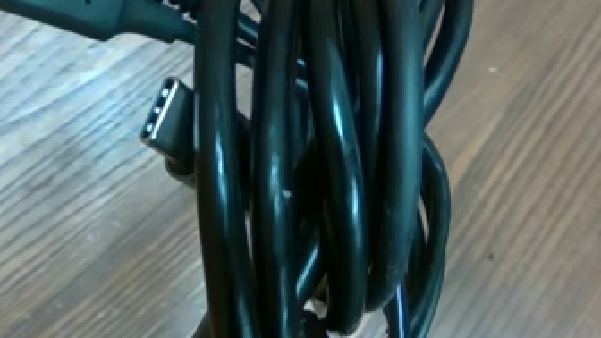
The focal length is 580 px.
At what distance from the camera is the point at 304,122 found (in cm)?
8.1

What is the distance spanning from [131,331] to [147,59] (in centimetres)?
12.8

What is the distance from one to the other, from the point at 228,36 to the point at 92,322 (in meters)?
0.218

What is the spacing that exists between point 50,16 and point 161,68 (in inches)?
7.57

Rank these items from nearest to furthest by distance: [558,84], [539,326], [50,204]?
[50,204] < [539,326] < [558,84]

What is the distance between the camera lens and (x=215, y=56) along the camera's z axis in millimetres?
74

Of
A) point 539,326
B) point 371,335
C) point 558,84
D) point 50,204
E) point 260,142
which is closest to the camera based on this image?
point 260,142

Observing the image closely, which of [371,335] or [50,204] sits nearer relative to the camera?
[50,204]

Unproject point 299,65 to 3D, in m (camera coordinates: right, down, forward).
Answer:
(0.000, -0.015, 0.081)

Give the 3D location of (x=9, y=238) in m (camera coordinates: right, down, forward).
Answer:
(-0.127, 0.030, 0.250)

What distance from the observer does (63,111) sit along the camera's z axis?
0.863 feet

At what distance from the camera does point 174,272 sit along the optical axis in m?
0.273

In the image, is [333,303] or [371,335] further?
[371,335]

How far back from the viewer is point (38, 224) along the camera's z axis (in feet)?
0.836

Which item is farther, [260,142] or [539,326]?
[539,326]

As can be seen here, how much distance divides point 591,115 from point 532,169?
60 millimetres

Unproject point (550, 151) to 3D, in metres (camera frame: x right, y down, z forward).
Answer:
(0.149, -0.011, 0.355)

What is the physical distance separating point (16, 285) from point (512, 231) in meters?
0.260

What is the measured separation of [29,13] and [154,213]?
0.189 m

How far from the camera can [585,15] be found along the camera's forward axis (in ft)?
1.243

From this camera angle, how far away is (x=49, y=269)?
0.834ft

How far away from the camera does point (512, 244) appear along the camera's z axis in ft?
1.110

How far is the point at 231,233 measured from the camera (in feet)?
0.234
